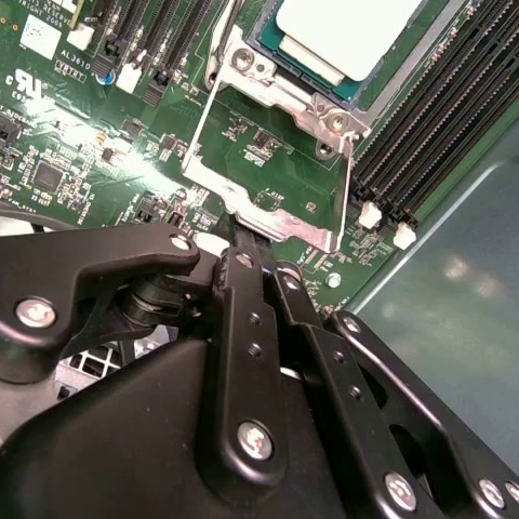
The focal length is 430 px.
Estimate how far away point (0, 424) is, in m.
0.06
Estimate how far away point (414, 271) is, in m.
0.20
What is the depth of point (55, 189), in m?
0.20
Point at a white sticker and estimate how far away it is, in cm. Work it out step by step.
Location: (40, 37)
Opposite edges: (33, 49), (47, 24)
Apparent size = sqrt((47 - 33)^2 + (49 - 24)^2) = 29 px
Actual size ≈ 1.1 cm
Depth = focal length * actual size / apparent size = 430 * 1.1 / 29 = 16.3 cm
